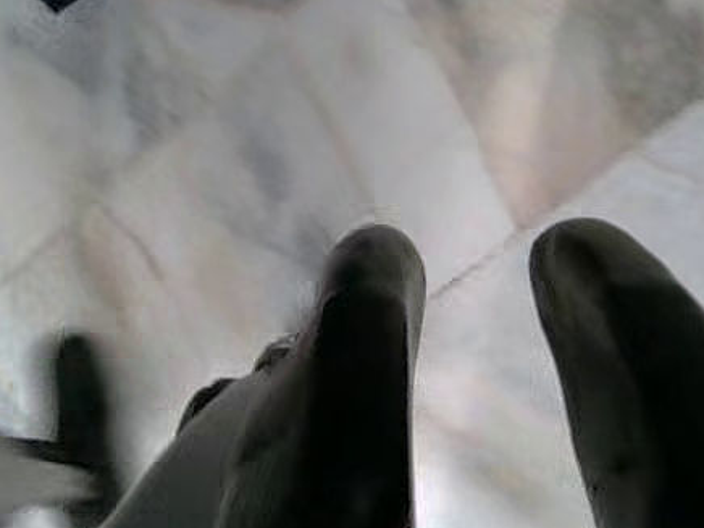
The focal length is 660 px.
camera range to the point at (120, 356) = 0.663 metres
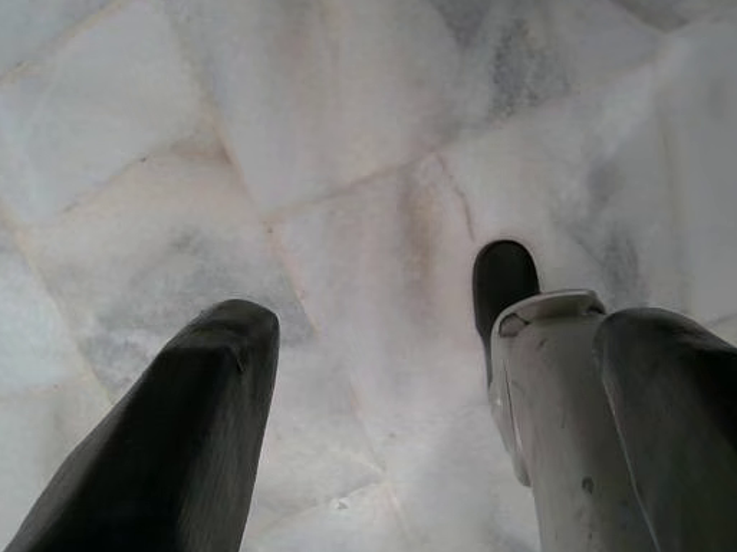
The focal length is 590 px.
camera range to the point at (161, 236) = 0.646 metres
